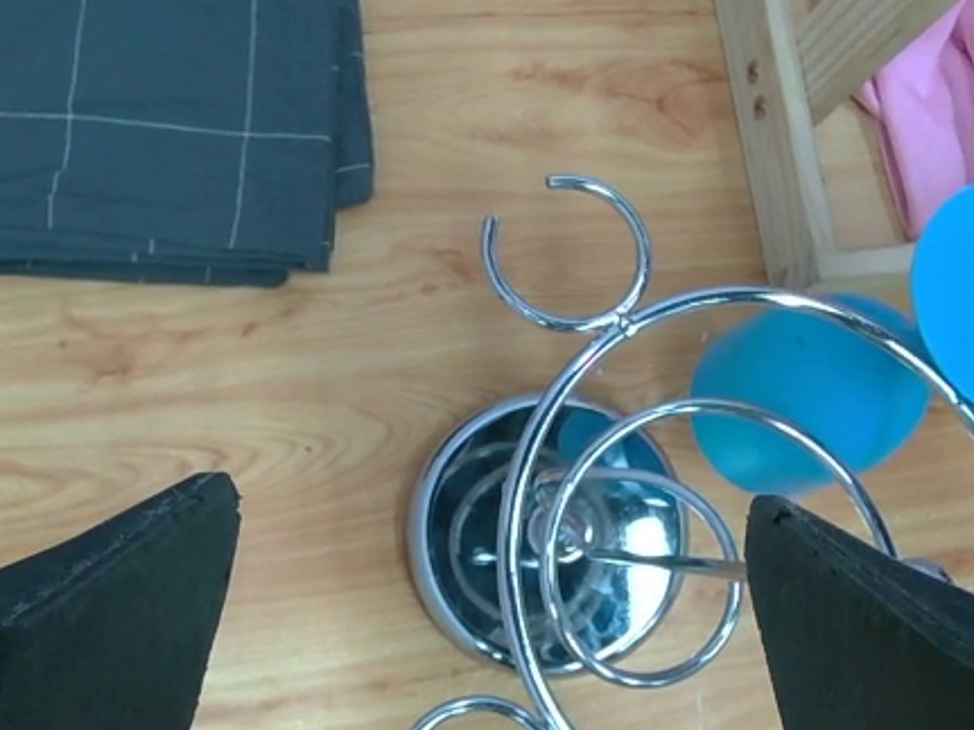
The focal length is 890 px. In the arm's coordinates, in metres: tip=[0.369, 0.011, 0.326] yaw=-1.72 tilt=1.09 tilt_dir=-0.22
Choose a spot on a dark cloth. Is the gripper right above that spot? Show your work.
Dark cloth: pixel (166, 100)
Where the gripper would land: (406, 556)
Gap right in the picture ~ -0.132 m
Gap up in the picture ~ 0.222 m
Picture right, in the arm's axes = (cos(yaw), sin(yaw)) = (cos(-1.72), sin(-1.72)) = (-0.149, -0.989)
Picture up, in the arm's axes = (-sin(yaw), cos(yaw)) = (0.989, -0.149)
Move = gap right * picture right + gap up * picture up = -0.132 * (-0.149, -0.989) + 0.222 * (0.989, -0.149) = (0.239, 0.097) m
New position = tip + move = (0.369, 0.011) + (0.239, 0.097) = (0.608, 0.108) m
Length of the move = sqrt(0.239**2 + 0.097**2) = 0.258 m
Lined up (within 0.02 m)? 0.258 >= 0.02, so no
